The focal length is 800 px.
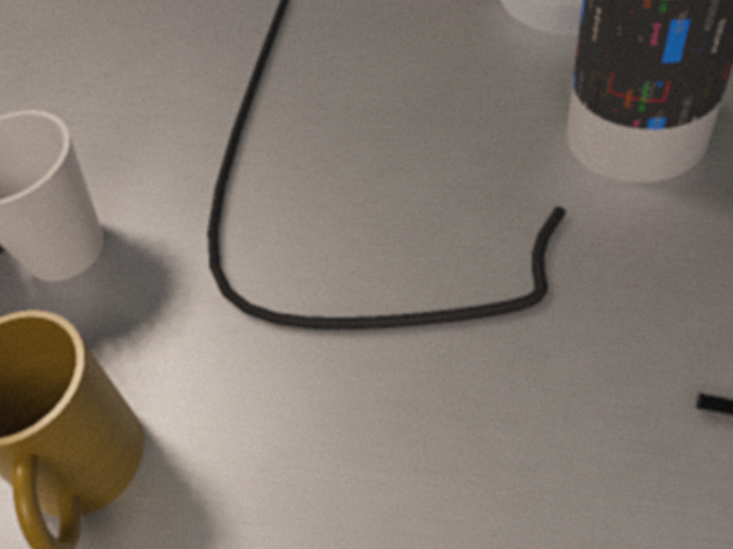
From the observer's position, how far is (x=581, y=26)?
0.425 metres

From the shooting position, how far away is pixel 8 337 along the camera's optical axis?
0.358 m

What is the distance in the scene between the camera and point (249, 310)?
0.432 metres

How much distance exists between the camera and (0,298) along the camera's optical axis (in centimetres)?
46.4

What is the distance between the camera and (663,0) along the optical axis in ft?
1.224

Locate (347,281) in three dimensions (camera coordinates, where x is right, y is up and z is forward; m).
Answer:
(-0.011, -0.004, 0.445)

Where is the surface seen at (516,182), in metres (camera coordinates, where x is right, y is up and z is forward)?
(0.085, 0.053, 0.475)

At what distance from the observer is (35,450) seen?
0.321m

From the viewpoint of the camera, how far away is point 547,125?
0.499 metres

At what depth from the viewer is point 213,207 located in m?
0.480

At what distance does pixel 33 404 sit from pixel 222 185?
0.575ft
